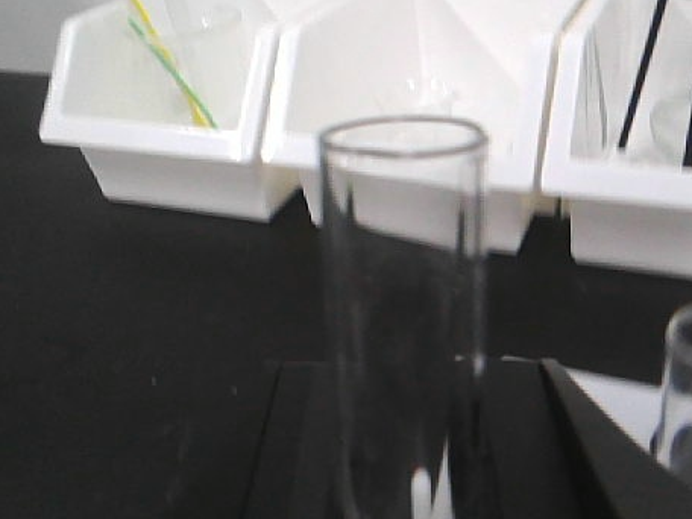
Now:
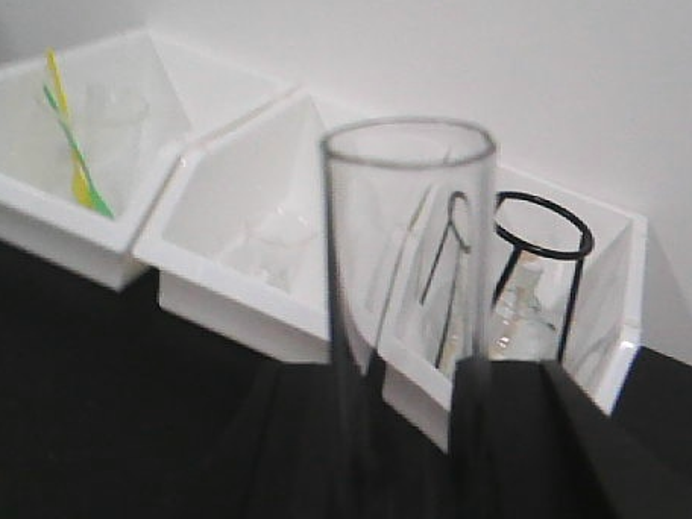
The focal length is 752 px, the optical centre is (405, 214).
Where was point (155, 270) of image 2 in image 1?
[298, 185]
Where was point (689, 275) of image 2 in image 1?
out of view
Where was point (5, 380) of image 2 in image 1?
[165, 320]
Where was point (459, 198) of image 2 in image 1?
moved
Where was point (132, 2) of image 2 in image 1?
out of view
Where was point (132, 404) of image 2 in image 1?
[304, 314]
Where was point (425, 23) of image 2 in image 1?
out of view
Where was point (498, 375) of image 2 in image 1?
on the gripper
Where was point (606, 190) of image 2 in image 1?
out of view
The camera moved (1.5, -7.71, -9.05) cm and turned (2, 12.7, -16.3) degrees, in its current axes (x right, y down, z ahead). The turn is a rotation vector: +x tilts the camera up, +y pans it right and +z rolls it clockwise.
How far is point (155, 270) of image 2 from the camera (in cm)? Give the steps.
Same point in image 1: (298, 185)
Lens distortion: small
Without the rotation = (298, 185) rotated by (-2, -12.7, 16.3) degrees = (132, 155)
Parallax in y = 155 - 270 = -115 px
Pixels from centre = 155 - 214 = -59 px
Depth = (focal length * move down - pixels from centre * move ahead) / parallax = (752 * (-7.71) - (-59) * (-9.05)) / (-115) = (-5797.92 - 533.95) / (-115) = -6331.87 / (-115) = 55.1 cm
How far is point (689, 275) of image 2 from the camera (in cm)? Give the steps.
Same point in image 1: out of view, so can't triangulate
Estimated depth ~ 62.4 cm
